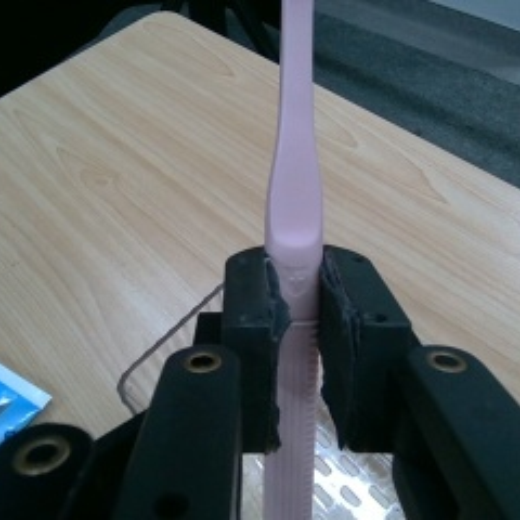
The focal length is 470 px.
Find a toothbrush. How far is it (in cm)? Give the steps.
Location: (295, 200)
Edges: (269, 260), (319, 260)
Apparent size = 319 - 269 = 50 px
Actual size ≈ 1.0 cm
Distance from the camera = focal length * actual size / apparent size = 470 * 1.0 / 50 = 9.4 cm
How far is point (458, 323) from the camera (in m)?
0.288
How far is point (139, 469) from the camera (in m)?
0.053
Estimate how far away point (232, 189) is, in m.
0.361
